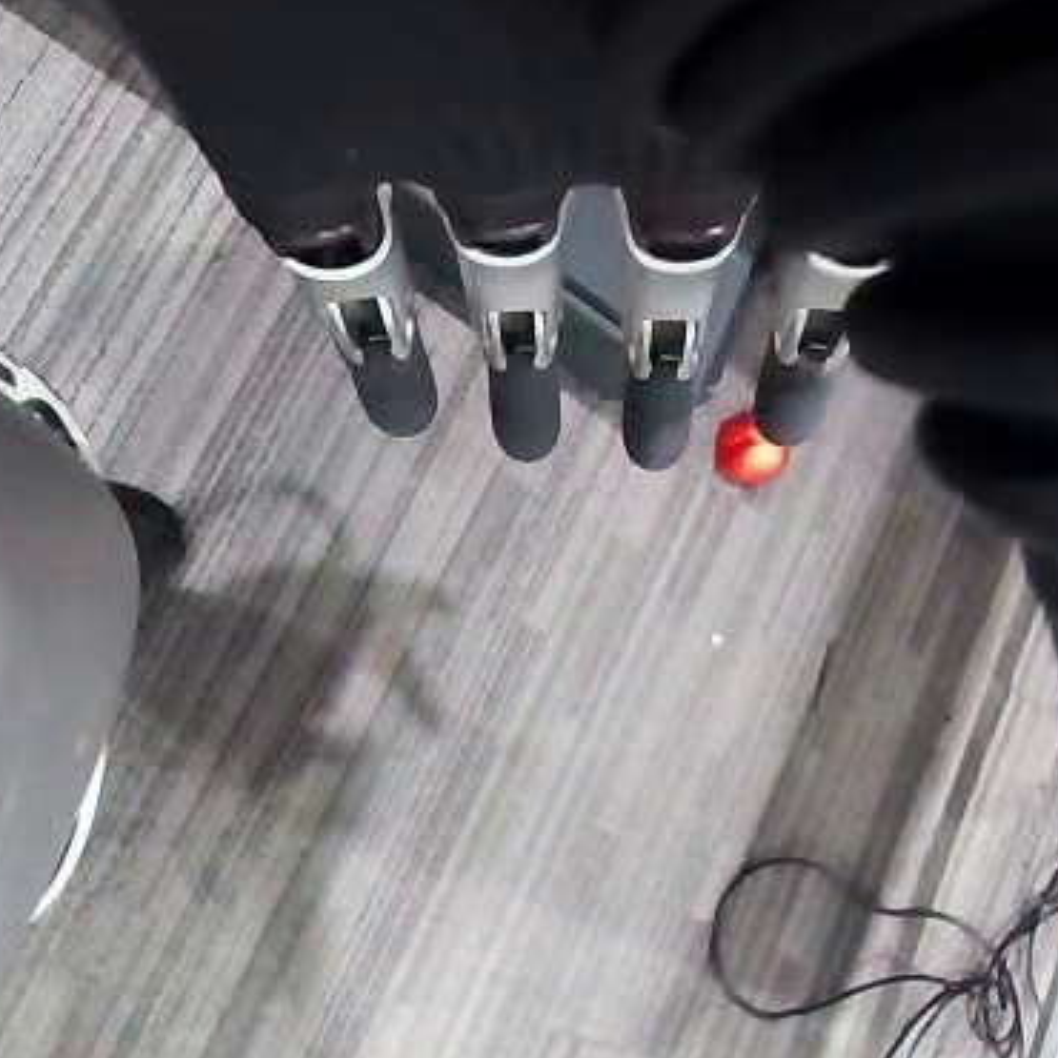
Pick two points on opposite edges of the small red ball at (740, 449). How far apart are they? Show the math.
Actual size ≈ 6.0 cm
Endpoints: (719, 431), (773, 478)
Size in pixels = √((773 - 719)² + (478 - 431)²) = 72 px
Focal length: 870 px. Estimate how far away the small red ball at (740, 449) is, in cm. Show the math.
Distance from the camera = focal length · actual size / size in pixels = 870 · 6.0 / 72 = 72.5 cm
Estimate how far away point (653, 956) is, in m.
0.758
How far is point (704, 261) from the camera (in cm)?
13.0
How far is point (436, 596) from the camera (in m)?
0.670
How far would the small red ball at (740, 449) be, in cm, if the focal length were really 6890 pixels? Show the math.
Distance from the camera = focal length · actual size / size in pixels = 6890 · 6.0 / 72 = 574.2 cm
